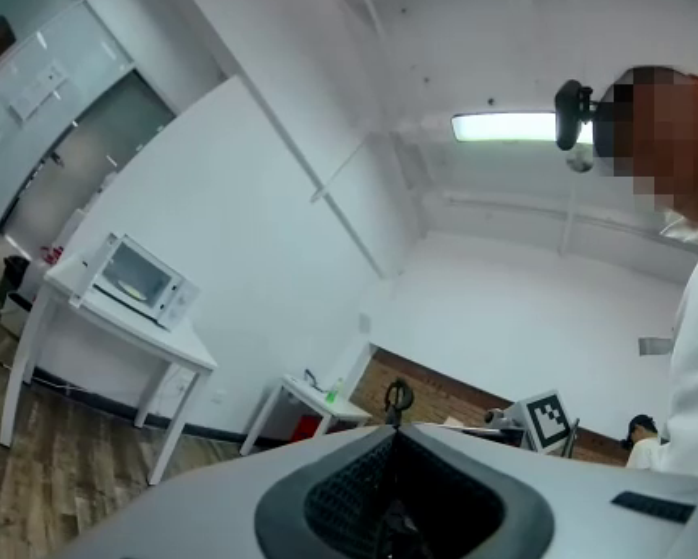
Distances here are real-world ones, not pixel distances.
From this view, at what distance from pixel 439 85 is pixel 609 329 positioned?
2.777 metres

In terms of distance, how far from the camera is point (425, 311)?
2534 mm

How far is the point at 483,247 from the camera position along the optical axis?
2635 millimetres

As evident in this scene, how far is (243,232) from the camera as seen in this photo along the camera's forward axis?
1.695 m

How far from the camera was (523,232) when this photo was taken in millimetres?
2266

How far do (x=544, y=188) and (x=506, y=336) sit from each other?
4.891ft

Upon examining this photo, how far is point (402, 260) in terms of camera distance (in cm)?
302.0

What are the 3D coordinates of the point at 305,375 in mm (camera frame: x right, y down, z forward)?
(-448, 924, 2307)

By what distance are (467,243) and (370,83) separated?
6.797 ft

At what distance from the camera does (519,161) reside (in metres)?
1.828

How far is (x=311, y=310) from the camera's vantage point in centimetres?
225.1

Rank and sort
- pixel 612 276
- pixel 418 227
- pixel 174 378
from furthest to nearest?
pixel 418 227
pixel 612 276
pixel 174 378

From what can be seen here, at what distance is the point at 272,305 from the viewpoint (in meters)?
1.961

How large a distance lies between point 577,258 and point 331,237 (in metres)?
2.592

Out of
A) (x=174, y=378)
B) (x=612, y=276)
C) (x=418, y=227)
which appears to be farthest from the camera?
(x=418, y=227)

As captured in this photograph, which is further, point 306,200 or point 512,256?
point 512,256

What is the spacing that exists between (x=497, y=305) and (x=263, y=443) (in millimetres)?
2678

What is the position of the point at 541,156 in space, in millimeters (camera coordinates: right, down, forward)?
(1630, -1149, 1642)

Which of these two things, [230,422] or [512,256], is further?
[512,256]

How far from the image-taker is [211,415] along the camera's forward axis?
168.1 cm

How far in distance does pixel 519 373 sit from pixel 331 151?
2512 millimetres

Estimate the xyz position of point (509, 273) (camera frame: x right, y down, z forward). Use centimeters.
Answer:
(170.3, -9.9, 226.9)

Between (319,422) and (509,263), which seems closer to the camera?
(319,422)
